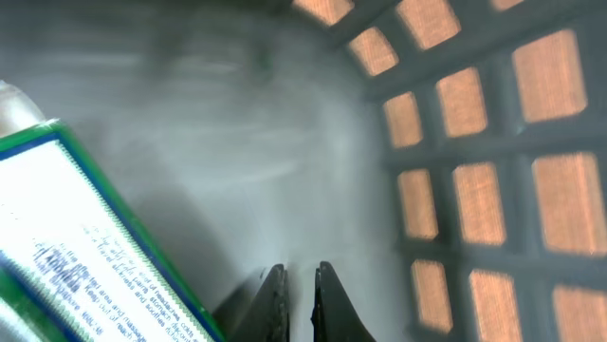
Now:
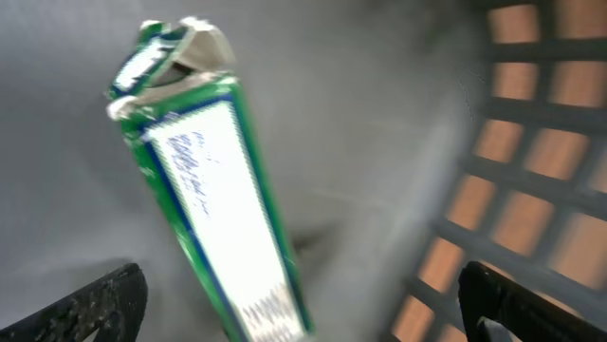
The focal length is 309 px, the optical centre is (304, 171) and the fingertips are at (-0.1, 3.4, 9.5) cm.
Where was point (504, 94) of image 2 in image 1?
[374, 70]
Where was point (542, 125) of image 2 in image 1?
[432, 80]
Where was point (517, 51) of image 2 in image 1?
[350, 25]
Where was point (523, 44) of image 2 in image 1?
[347, 16]
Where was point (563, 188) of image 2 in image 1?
[495, 138]
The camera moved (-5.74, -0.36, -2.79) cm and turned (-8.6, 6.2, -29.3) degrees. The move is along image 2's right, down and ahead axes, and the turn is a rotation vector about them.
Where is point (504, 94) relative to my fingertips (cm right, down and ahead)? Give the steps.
In image 1: (374, 70)
Lens distortion: small
Without the rotation = (374, 70) rotated by (8.6, -6.2, 29.3) degrees = (396, 63)
Shift in x = 396 - 504 = -108 px
Pixels from centre = 396 - 304 = 92 px
Depth = (focal length * move right - pixels from centre * move ahead) / shift = (309 * (-5.74) - 92 * (-2.79)) / (-108) = (-1773.66 - (-256.68)) / (-108) = -1516.98 / (-108) = 14.0 cm
Right of the camera = (x - centre x) * depth / focal length = (504 - 304) * 14.0 / 309 = 9.1 cm
Down from the camera = (y - centre y) * depth / focal length = (94 - 171) * 14.0 / 309 = -3.5 cm
Offset = (right, down, depth) - fingertips = (9.1, -3.5, 14.0) - (-0.1, 3.4, 9.5) = (9.2, -6.9, 4.5) cm
Between the fingers? no
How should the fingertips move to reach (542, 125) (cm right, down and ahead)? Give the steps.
In image 1: (432, 80)
Lens distortion: small
Without the rotation = (432, 80) rotated by (8.6, -6.2, 29.3) degrees = (439, 102)
Shift in x = 439 - 542 = -103 px
Pixels from centre = 439 - 304 = 135 px
Depth = (focal length * move right - pixels from centre * move ahead) / shift = (309 * (-5.74) - 135 * (-2.79)) / (-103) = (-1773.66 - (-376.65)) / (-103) = -1397.01 / (-103) = 13.6 cm
Right of the camera ~ 10.7 cm
Down from the camera ~ -2.0 cm
Offset = (right, down, depth) - fingertips = (10.7, -2.0, 13.6) - (-0.1, 3.4, 9.5) = (10.8, -5.4, 4.1) cm
Between the fingers? no
